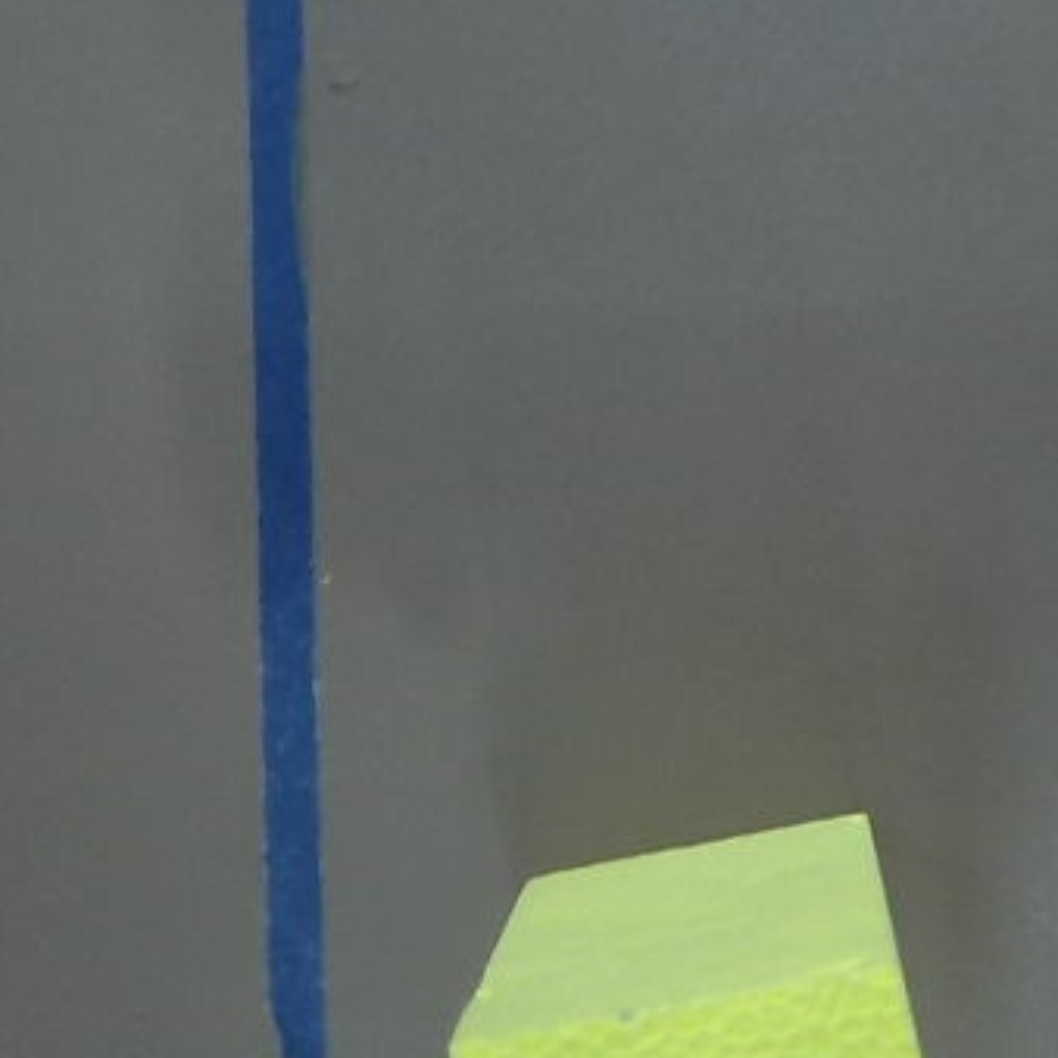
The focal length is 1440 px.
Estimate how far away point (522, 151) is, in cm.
25.3
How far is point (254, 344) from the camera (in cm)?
25.4
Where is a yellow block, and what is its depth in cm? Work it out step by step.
Location: (722, 975)
Opposite edges: (449, 1045), (896, 959)
Size in the image = sqrt((896 - 449)^2 + (1045 - 959)^2) = 455 px
Actual size ≈ 6.0 cm
Depth = focal length * actual size / size in the image = 1440 * 6.0 / 455 = 19.0 cm
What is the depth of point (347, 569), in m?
0.253
